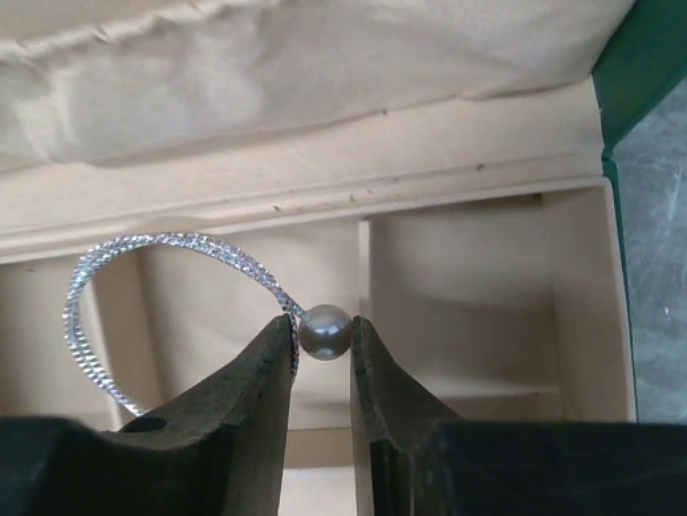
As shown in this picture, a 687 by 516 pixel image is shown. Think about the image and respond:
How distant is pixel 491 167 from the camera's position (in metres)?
0.130

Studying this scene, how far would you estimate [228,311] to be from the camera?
0.197 metres

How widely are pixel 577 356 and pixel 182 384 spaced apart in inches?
5.65

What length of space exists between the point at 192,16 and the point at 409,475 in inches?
3.22

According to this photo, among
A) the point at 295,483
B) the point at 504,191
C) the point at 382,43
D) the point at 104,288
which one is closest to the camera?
the point at 382,43

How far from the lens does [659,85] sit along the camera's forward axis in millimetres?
101

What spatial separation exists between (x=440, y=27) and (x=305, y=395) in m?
0.142

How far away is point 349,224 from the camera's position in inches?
7.50

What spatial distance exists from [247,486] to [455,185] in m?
0.085

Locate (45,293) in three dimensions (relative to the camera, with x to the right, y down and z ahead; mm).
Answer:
(-120, 14, 208)

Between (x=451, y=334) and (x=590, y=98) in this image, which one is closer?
(x=590, y=98)

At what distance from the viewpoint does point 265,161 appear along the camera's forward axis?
136mm

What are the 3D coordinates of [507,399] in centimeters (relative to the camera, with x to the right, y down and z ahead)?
(6.0, 5.2, 19.1)

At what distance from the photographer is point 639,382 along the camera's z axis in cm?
18.8

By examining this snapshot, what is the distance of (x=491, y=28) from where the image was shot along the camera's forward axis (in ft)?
0.330

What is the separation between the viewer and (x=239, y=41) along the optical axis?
9.6 cm

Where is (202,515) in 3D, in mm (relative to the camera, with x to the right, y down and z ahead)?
(-16, 30, 59)

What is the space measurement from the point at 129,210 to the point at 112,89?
46mm

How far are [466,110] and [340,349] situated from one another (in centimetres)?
7.2

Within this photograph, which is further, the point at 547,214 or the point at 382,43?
the point at 547,214

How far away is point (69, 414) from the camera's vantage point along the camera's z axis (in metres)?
0.212

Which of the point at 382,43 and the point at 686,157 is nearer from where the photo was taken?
the point at 382,43

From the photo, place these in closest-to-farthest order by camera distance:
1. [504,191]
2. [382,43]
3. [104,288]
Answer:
[382,43]
[504,191]
[104,288]
